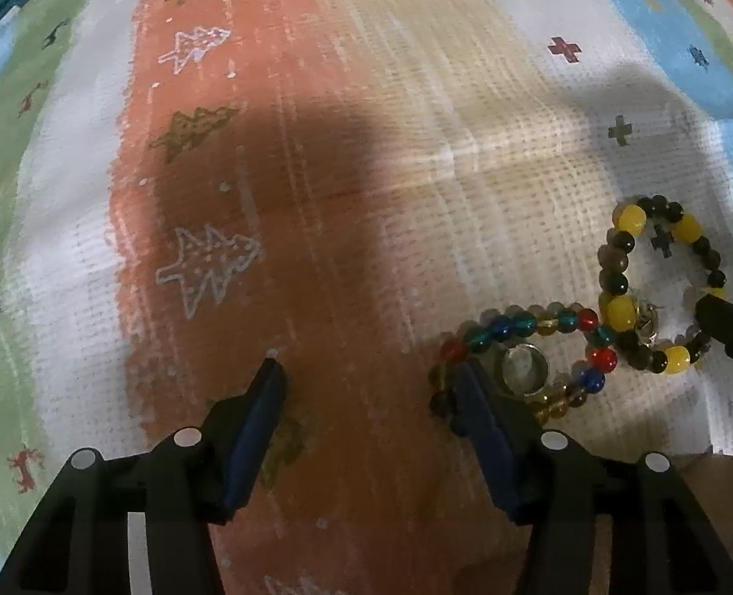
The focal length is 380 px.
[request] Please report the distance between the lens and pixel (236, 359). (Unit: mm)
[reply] Close to 121 millimeters.
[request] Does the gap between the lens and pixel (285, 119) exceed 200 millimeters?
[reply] no
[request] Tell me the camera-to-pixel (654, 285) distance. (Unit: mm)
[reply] About 124 millimeters.
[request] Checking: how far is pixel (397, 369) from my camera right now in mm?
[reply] Its depth is about 121 millimeters.
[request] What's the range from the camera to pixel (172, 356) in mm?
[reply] Its depth is about 121 millimeters.
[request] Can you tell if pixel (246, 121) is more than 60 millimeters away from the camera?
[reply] yes
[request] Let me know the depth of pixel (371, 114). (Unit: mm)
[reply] It's about 138 millimeters away.
